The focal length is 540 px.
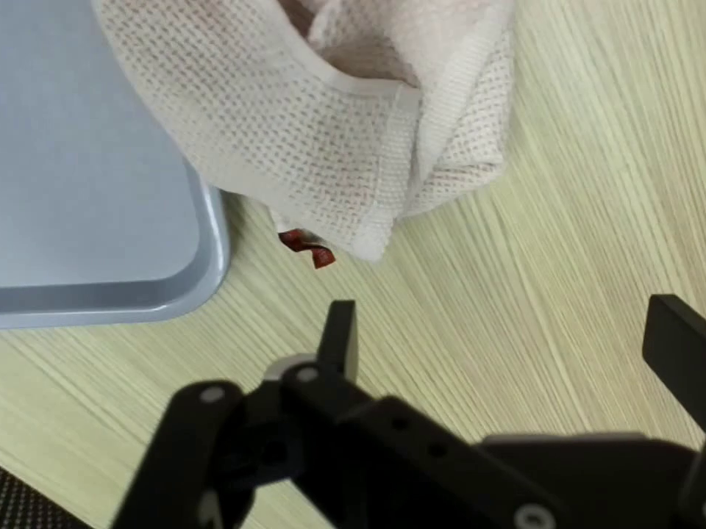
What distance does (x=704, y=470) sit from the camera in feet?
0.239

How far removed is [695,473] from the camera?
72 mm

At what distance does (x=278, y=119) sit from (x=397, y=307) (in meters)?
0.164

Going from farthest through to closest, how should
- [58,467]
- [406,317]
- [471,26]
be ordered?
[58,467]
[406,317]
[471,26]

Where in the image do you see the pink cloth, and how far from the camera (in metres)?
(307, 140), 0.231 metres

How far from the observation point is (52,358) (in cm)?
37.3

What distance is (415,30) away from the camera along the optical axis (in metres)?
0.240

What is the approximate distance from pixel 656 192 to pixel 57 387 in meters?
0.411

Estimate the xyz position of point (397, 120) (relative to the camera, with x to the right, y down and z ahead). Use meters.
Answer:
(0.021, -0.069, 0.255)

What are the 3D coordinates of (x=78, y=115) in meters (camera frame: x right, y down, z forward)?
(-0.139, -0.076, 0.286)

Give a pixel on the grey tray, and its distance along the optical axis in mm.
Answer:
[57, 147], 295 mm

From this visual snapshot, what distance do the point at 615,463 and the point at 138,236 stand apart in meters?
0.294

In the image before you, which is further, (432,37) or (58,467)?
(58,467)

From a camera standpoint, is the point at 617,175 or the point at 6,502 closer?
the point at 617,175

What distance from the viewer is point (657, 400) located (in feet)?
1.296

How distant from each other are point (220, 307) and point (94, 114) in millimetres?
132

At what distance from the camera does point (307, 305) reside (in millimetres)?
350

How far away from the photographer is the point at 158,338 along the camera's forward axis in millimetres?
365

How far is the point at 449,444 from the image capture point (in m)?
0.083
